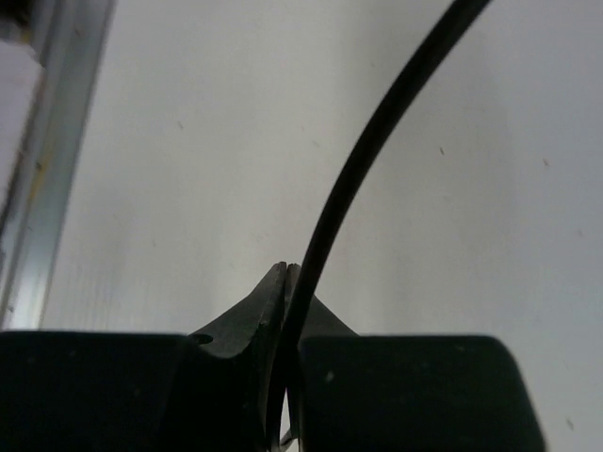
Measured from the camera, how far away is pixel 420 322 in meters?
0.35

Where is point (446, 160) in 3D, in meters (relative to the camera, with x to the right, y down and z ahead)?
(0.156, -0.077, 0.396)

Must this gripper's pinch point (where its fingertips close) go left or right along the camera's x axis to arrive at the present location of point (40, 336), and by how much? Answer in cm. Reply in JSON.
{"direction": "left", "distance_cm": 1.9}

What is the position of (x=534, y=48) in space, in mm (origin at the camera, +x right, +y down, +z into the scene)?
(301, -237, 472)

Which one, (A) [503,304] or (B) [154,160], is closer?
(B) [154,160]

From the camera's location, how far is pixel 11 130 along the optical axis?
28.8 centimetres

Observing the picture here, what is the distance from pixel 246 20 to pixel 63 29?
0.534 feet

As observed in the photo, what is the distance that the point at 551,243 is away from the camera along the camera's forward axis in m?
0.41

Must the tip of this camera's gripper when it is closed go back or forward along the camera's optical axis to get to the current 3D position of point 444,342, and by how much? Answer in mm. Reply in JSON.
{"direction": "back", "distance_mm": 114}

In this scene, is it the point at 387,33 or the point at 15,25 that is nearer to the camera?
the point at 15,25

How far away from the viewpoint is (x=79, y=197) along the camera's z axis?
0.956 feet

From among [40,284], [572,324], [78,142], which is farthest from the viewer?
[572,324]

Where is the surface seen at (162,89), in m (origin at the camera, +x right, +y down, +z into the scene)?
(-0.124, -0.126, 0.327)

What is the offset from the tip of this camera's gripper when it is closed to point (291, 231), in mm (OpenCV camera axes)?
(-3, -17, 184)

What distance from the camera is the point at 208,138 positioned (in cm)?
32.9

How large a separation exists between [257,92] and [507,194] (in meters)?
0.29

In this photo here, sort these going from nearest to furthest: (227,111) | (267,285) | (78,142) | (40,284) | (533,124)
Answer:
(267,285) → (40,284) → (78,142) → (227,111) → (533,124)

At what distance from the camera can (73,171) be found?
0.29 m

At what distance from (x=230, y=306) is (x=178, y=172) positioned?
0.12 metres

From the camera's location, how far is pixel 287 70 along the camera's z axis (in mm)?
365

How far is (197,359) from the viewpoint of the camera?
0.03m

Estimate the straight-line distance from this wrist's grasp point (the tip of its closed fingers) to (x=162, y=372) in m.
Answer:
0.12

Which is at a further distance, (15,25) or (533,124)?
(533,124)

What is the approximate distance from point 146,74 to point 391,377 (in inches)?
14.22

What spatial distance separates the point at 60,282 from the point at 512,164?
0.46m

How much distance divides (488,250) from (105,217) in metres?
0.37

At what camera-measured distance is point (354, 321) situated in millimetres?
333
